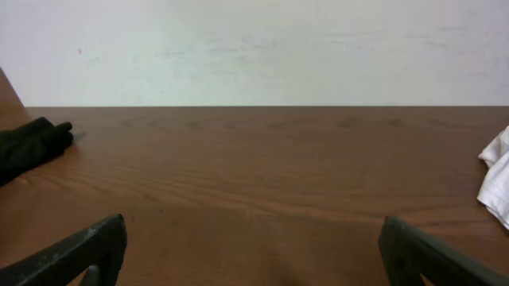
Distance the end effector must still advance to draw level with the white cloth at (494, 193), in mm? 169
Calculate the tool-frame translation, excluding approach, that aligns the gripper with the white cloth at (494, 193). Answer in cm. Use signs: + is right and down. [+27.2, +10.2]
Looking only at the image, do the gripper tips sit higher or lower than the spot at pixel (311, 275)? higher
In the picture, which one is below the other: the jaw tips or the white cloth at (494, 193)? the jaw tips
